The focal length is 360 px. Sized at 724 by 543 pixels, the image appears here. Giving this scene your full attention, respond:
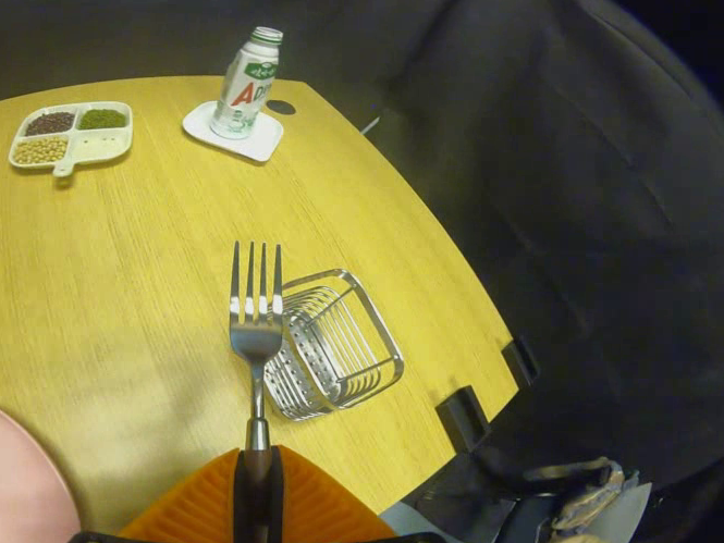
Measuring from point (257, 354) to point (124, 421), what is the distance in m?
0.16

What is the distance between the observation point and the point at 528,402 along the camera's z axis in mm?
892

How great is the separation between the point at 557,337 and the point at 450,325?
51.2 centimetres

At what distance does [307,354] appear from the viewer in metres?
0.31

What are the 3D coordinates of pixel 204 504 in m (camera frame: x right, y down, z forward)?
(-0.043, 0.081, 0.078)

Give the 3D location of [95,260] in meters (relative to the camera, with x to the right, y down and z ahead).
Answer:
(-0.233, -0.019, 0.254)

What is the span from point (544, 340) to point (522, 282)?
0.582ft

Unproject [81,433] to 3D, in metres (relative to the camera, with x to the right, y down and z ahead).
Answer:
(-0.193, 0.131, 0.169)

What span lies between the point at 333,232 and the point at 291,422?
26.3 cm

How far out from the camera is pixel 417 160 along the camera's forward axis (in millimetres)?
849

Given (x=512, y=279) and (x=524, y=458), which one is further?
(x=524, y=458)

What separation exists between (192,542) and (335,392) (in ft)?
0.80

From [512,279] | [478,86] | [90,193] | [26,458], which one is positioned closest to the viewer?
[26,458]

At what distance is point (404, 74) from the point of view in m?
0.75

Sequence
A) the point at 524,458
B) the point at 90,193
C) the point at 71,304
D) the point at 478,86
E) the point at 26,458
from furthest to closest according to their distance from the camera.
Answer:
the point at 524,458 → the point at 478,86 → the point at 90,193 → the point at 71,304 → the point at 26,458

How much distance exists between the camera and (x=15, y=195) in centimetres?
23.7

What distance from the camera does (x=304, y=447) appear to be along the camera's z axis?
0.26 metres

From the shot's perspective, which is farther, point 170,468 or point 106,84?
point 106,84

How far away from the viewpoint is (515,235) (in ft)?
2.54

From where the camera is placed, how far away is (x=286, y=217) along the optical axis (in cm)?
41.3

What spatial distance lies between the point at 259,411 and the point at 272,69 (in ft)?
1.42

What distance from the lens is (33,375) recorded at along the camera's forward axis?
17.0 cm
